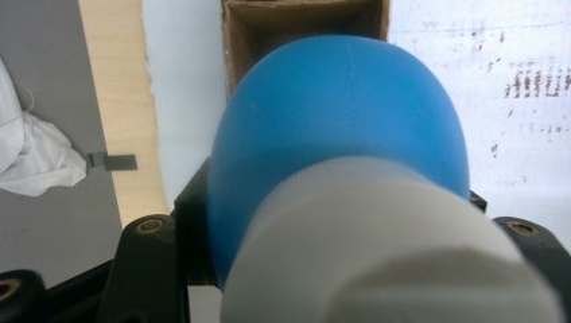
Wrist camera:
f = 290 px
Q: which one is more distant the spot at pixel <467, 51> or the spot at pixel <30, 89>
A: the spot at pixel <30, 89>
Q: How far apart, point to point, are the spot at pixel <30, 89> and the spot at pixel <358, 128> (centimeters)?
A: about 137.2 cm
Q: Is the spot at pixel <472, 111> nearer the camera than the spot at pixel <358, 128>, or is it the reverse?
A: the spot at pixel <358, 128>
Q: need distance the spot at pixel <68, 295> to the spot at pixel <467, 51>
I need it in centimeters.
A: about 39.5 cm
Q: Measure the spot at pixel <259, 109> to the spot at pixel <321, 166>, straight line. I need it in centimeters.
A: about 2.5 cm
